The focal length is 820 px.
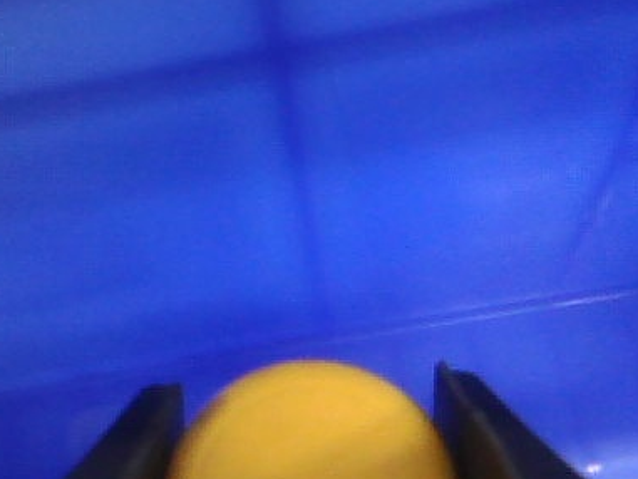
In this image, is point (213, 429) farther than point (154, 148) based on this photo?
No

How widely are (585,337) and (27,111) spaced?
0.168 m

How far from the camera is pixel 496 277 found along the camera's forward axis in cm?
22.0

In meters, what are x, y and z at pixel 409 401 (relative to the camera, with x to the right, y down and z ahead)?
(0.012, 0.021, 0.110)

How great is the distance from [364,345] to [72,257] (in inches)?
3.75

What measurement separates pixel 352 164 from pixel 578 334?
10.8cm

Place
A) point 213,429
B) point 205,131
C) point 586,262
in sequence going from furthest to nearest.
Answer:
point 586,262, point 205,131, point 213,429

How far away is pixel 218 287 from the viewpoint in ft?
0.648

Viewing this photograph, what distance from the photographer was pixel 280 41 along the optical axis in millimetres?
130

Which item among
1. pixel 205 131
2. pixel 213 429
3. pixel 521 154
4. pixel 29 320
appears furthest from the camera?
pixel 29 320

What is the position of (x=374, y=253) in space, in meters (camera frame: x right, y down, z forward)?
(0.013, 0.003, 0.197)

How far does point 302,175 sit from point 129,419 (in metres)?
0.074

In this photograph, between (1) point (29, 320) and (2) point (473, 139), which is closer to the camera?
(2) point (473, 139)

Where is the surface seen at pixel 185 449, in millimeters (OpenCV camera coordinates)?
(-17, 26, 104)

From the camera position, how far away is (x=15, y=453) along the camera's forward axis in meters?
0.229

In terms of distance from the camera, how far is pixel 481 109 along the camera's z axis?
0.509 feet

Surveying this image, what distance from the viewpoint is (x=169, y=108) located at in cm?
13.9

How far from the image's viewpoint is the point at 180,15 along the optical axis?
0.122 m

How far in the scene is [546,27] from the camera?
0.458 ft

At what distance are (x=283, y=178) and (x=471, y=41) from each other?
1.80 inches

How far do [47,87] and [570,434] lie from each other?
16.4 centimetres

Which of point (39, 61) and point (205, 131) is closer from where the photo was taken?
point (39, 61)

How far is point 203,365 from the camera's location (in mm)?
231
